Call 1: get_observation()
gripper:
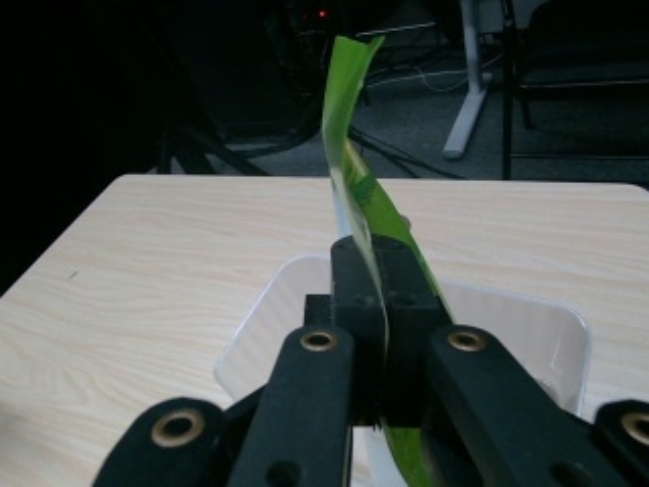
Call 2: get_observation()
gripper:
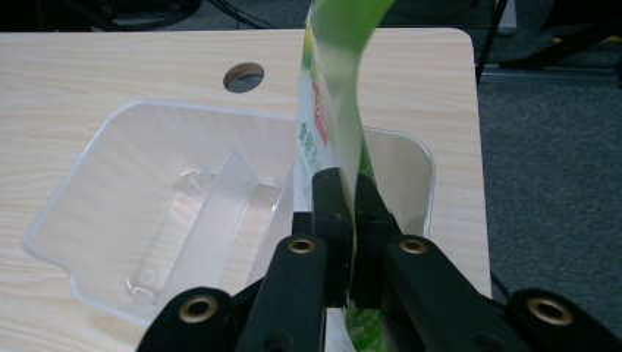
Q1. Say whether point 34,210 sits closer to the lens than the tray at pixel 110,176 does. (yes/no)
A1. No.

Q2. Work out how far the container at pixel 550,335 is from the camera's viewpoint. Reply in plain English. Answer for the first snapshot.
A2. Somewhere near 29.5 centimetres.

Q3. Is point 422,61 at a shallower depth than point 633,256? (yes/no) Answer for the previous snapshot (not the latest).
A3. No.

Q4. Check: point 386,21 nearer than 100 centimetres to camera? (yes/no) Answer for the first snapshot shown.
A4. No.

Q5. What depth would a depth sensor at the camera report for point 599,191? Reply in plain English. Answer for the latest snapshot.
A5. The camera is 85.0 centimetres from point 599,191.

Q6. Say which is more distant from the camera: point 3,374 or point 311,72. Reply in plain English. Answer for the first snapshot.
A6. Point 311,72 is more distant.

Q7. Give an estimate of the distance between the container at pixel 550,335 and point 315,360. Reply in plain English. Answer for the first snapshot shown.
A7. Somewhere around 27.9 centimetres.

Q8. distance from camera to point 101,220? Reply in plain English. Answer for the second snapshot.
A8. The depth is 24.0 centimetres.

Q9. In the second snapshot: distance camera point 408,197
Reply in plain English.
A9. I'd estimate 22.1 centimetres.

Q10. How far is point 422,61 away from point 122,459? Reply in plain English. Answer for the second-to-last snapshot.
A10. I get 226.6 centimetres.

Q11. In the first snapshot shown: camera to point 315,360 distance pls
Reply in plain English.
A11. Close to 6.7 centimetres.

